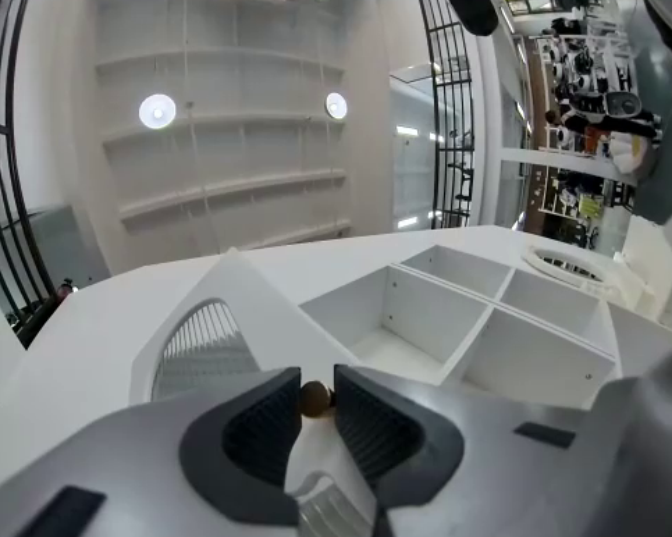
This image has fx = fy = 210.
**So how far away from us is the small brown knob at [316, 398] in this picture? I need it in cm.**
10.7 centimetres.

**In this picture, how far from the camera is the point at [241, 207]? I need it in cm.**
That's 378.5 centimetres.

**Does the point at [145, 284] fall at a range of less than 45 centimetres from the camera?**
No

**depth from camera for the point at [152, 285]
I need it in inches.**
I'd estimate 43.4 inches.

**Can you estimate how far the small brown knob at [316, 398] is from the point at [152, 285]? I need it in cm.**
Looks like 157.8 centimetres.

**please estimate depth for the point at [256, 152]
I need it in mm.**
Roughly 3609 millimetres.

